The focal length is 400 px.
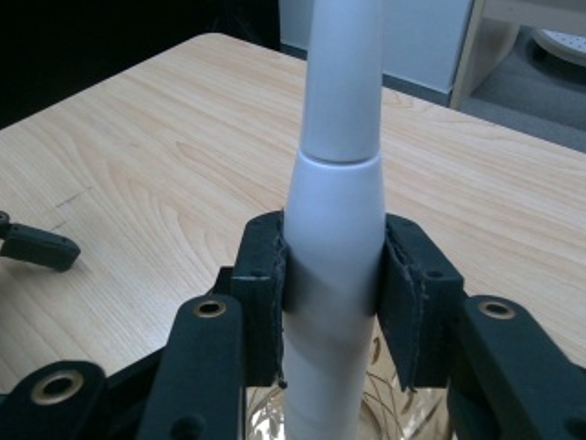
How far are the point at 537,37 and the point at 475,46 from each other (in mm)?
476

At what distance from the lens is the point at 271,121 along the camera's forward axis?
36.1 cm

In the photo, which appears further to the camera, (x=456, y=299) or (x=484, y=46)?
(x=484, y=46)

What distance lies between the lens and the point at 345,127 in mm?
75

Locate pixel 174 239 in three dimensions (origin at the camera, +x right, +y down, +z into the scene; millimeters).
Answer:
(-80, 13, 272)

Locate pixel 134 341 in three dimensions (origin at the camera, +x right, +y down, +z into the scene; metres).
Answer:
(-0.089, 0.069, 0.223)

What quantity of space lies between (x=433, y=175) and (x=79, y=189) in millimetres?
275

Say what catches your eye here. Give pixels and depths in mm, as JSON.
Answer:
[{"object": "upright white plastic stick", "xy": [337, 156], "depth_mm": 78}]

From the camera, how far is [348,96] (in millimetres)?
73

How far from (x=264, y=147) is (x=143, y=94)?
164mm

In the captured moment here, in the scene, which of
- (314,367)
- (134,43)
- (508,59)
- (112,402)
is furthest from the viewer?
(508,59)

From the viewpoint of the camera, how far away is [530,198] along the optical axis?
0.921 feet

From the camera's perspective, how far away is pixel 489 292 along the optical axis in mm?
232

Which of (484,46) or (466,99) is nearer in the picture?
(484,46)

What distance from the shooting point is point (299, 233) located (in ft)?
0.286

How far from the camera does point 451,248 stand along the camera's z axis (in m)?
0.256

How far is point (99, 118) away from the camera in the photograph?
0.383m

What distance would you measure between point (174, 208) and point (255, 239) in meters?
0.218
